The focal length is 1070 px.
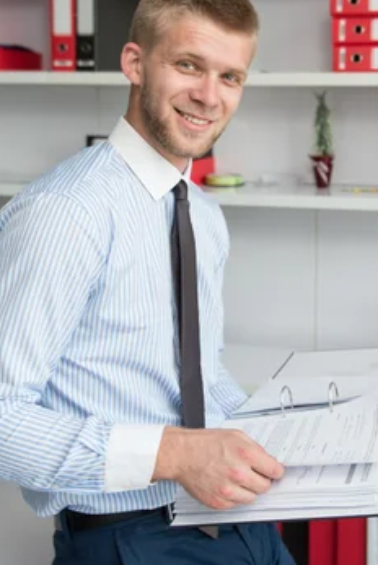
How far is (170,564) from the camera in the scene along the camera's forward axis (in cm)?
154

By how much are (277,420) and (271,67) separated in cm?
203

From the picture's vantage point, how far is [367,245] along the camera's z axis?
3356 mm

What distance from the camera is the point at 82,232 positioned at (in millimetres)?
1467

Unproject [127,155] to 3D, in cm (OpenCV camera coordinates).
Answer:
(-9, -19, 164)

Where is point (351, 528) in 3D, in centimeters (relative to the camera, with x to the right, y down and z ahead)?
(46, 69, 300)

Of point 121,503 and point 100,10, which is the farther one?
point 100,10

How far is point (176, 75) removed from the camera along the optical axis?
1626 millimetres

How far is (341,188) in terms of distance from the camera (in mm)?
3253

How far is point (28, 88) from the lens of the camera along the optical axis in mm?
3640

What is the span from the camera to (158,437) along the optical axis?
1.45 m

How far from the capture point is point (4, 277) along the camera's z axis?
56.2 inches

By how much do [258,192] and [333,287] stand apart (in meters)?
0.47

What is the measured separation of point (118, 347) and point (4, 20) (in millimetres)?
2391

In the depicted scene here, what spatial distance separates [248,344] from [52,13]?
1.21 meters

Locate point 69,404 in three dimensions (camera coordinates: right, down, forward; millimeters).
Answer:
(-172, 175, 1537)

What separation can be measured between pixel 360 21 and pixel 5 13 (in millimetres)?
1327

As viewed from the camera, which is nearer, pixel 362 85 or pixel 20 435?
pixel 20 435

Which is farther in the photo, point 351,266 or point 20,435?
point 351,266

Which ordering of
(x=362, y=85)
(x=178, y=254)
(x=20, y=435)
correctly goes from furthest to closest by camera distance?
(x=362, y=85) > (x=178, y=254) > (x=20, y=435)

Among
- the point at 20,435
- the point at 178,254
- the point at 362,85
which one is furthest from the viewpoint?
the point at 362,85

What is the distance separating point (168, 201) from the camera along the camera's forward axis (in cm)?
167

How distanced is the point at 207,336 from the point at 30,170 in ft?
6.65
